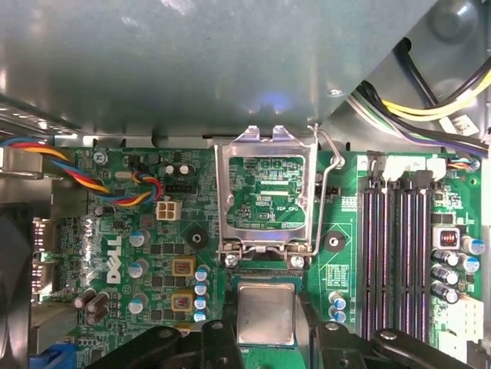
- After turning the image 90 degrees clockwise, is the white plug below or above the cpu?
= above
- Supposing the image were spun a quarter turn twice, would the cpu lie to the right or left of the white plug?
= left
